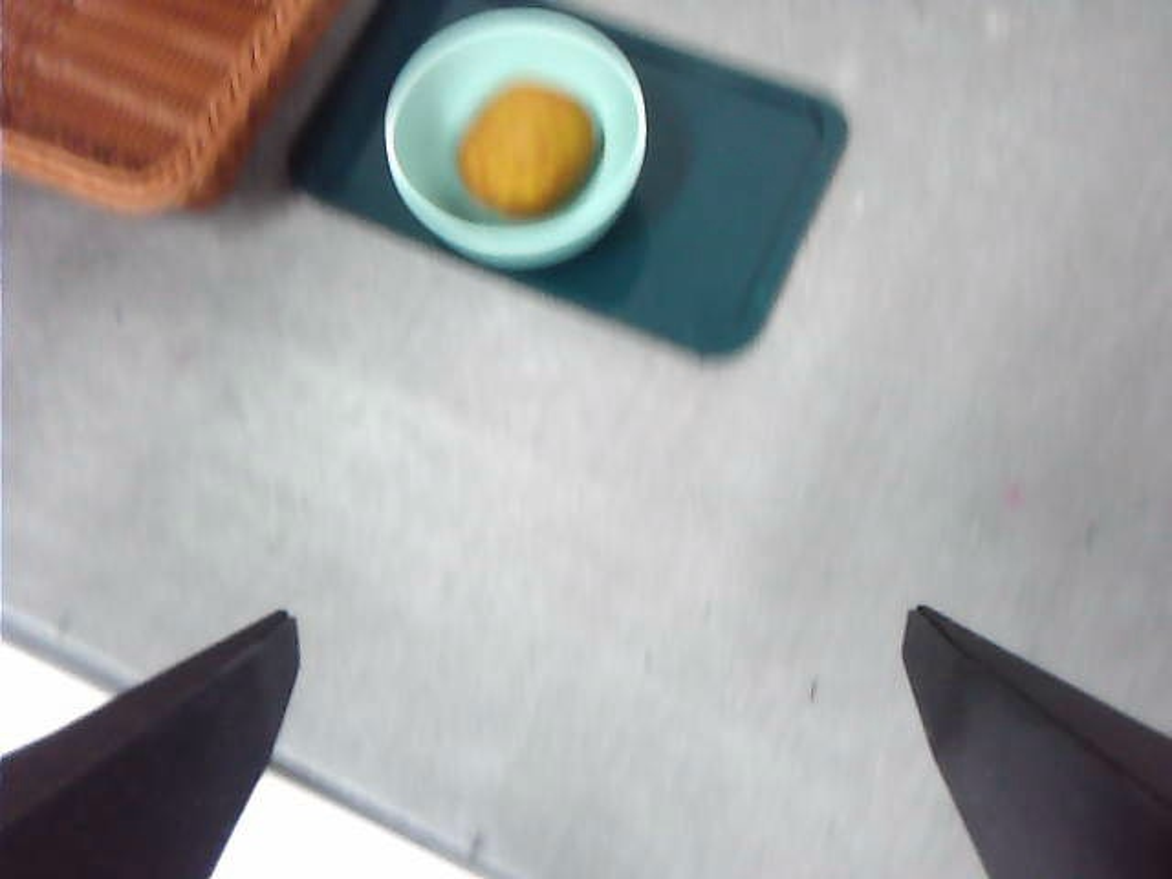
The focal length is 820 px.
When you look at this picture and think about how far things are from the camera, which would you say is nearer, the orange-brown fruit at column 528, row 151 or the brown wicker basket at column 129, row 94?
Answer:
The orange-brown fruit
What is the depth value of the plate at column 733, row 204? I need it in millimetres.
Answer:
429 millimetres
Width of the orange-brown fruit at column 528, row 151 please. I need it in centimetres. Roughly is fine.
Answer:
6 centimetres
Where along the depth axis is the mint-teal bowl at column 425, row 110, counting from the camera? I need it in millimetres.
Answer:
397 millimetres
